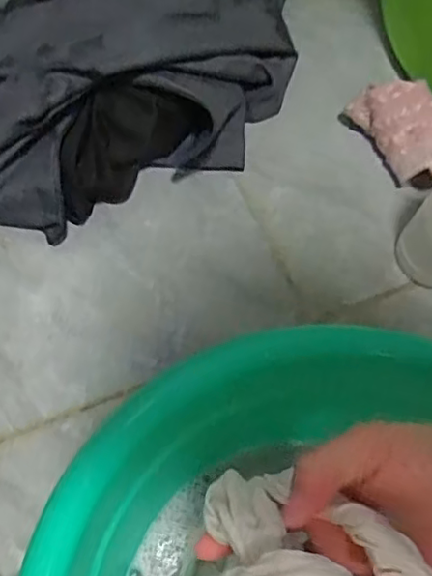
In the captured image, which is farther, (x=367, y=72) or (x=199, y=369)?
(x=367, y=72)

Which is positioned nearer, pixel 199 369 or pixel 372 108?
pixel 199 369

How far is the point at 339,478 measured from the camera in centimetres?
25.1

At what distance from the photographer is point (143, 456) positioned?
0.351 m

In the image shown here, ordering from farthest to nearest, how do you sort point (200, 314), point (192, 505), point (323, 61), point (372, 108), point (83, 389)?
point (323, 61) > point (372, 108) > point (200, 314) > point (83, 389) > point (192, 505)

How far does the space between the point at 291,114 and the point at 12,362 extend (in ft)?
1.099

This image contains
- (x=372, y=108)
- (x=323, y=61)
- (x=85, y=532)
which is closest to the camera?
(x=85, y=532)

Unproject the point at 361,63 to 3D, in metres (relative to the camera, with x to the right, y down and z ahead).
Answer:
(0.139, -0.214, 0.643)

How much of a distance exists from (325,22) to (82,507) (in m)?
0.534

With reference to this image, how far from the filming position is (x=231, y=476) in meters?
0.307

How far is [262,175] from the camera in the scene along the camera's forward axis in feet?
1.833

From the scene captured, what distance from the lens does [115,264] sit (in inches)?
19.75

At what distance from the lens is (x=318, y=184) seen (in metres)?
0.557

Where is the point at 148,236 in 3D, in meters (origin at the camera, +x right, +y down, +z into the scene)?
(-0.057, -0.041, 0.514)

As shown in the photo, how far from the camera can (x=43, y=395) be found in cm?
44.6

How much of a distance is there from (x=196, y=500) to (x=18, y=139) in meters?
0.298

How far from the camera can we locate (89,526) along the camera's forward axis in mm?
329

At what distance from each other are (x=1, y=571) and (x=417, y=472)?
0.286 m

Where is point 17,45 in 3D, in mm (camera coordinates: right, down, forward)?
(-158, -190, 507)

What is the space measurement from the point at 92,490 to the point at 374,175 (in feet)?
1.243

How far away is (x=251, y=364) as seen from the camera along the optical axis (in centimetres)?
35.7

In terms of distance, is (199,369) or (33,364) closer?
(199,369)

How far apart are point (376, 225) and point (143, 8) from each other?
0.845 feet
